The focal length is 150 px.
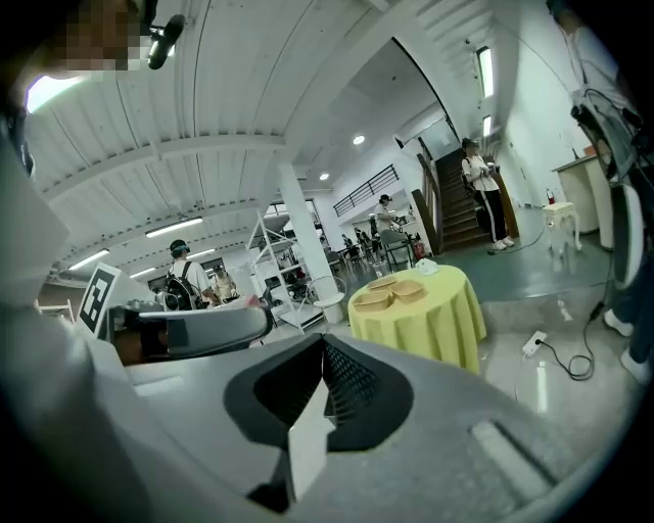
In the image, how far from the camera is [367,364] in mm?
66

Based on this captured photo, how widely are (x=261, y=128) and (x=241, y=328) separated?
98.90 inches

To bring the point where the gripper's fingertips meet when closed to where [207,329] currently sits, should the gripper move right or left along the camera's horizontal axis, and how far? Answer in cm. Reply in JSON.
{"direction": "left", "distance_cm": 7.0}

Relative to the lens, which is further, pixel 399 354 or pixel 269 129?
pixel 269 129

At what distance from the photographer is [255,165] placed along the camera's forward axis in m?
2.36

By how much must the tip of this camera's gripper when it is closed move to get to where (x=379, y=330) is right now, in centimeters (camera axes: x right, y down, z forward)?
(22.0, 22.5, 43.9)

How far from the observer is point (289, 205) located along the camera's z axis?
226.7 cm

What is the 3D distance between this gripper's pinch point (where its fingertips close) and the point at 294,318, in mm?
2363

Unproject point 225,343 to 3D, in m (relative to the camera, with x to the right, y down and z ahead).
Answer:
(-0.065, 0.056, 0.084)

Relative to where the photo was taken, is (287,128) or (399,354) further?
(287,128)

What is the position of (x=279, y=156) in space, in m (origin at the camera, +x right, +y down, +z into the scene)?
(-0.716, -1.625, 2.154)

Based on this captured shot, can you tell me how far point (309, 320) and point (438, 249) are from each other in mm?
2672

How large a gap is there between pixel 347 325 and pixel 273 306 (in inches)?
70.52

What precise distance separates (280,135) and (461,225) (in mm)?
3601

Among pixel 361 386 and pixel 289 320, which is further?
pixel 289 320

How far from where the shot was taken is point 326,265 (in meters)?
2.31

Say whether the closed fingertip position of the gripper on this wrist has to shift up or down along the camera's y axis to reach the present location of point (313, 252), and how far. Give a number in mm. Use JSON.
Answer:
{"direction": "up", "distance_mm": 139}

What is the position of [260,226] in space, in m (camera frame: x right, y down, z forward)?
(-1.047, -0.526, 2.378)

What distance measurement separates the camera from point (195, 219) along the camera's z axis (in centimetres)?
240.9

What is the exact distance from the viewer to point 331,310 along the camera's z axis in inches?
88.95

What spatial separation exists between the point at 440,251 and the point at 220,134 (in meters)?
3.98

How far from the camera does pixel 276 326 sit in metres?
2.86

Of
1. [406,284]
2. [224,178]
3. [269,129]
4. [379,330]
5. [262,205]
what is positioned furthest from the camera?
[262,205]

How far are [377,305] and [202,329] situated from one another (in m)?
0.63

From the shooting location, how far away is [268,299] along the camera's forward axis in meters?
3.06

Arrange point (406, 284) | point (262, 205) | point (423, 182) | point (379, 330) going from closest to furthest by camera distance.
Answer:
point (379, 330) → point (406, 284) → point (423, 182) → point (262, 205)

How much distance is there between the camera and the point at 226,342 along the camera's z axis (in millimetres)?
85
